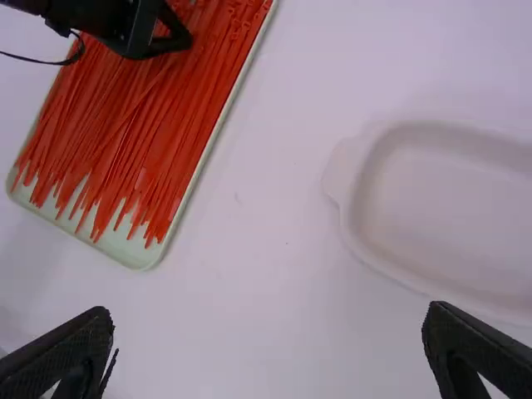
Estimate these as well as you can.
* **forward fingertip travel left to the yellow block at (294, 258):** no yellow block in view
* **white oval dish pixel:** (448, 216)
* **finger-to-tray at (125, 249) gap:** 32.7 cm
